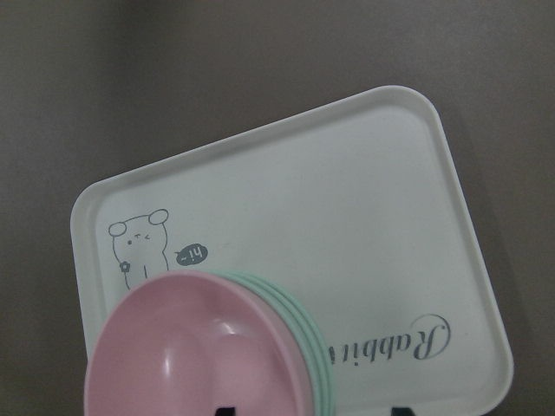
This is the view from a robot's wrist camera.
**Does the point at (x=364, y=323) lie beyond 20 cm of the camera? Yes or no?**
yes

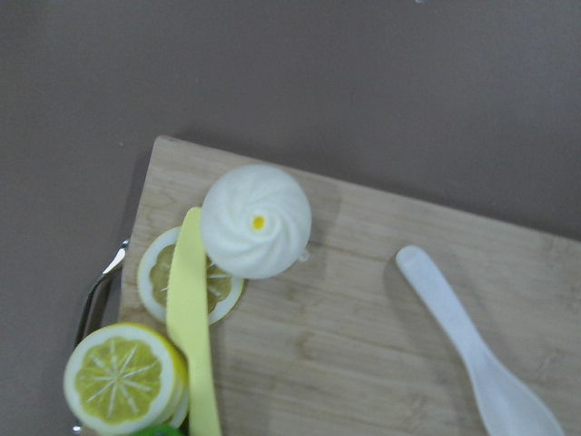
**Does the point at (x=187, y=153) lie beyond 10 cm of the camera? Yes or no?**
yes

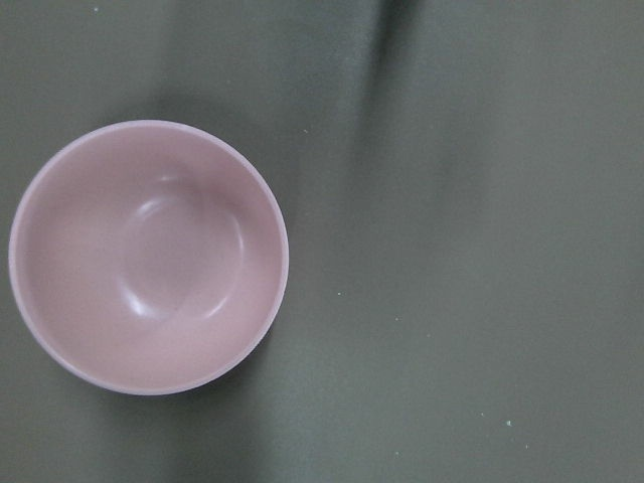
**Does the point at (x=510, y=56) lie beyond 20 cm of the camera? Yes or no?**
yes

